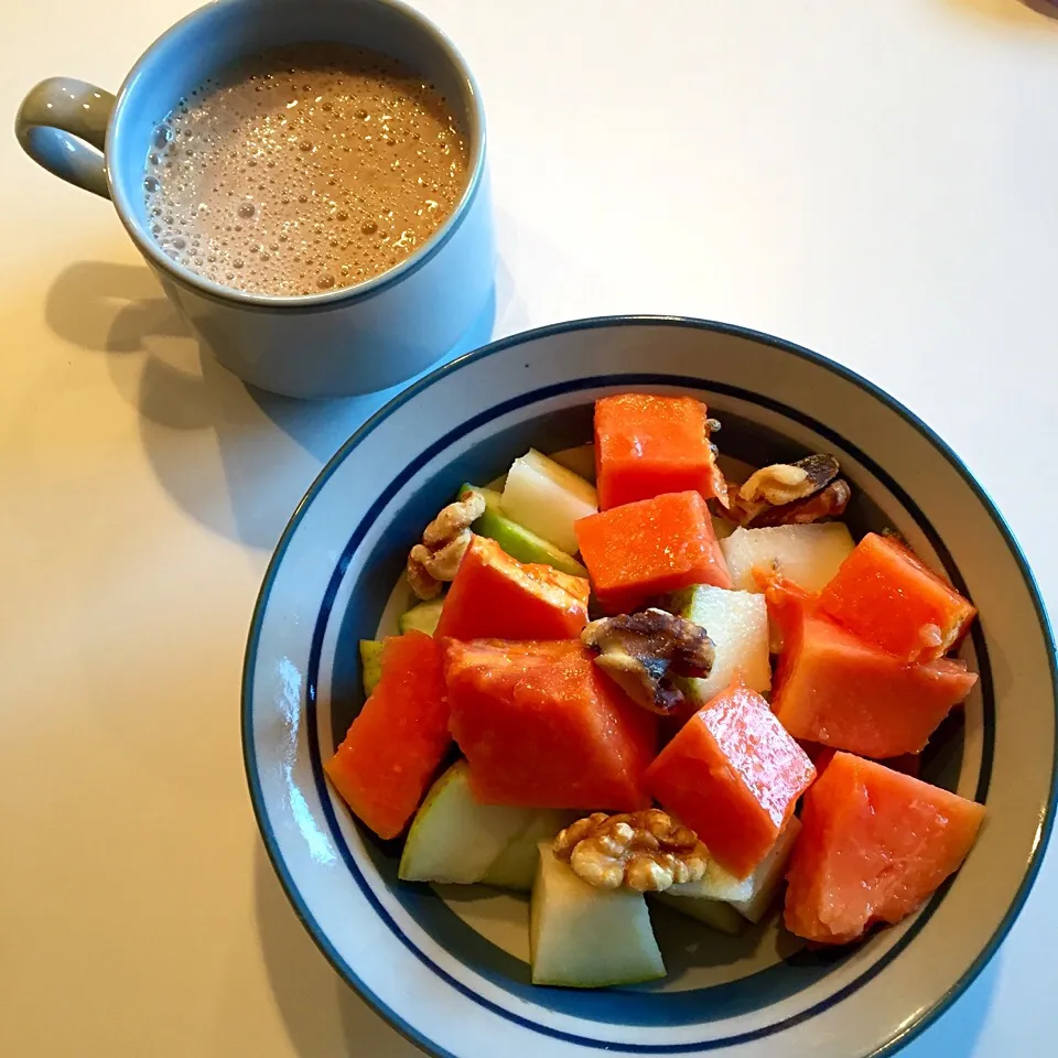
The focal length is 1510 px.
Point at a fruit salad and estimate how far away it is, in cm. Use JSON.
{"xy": [665, 698], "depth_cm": 34.7}
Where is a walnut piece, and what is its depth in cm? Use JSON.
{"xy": [632, 851], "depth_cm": 34.2}
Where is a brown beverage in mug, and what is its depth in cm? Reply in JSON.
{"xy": [303, 170], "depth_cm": 39.0}
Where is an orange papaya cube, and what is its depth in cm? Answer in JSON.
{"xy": [396, 737], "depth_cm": 35.7}
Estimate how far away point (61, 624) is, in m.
0.401
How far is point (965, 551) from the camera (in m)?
0.357
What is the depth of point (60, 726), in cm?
39.1
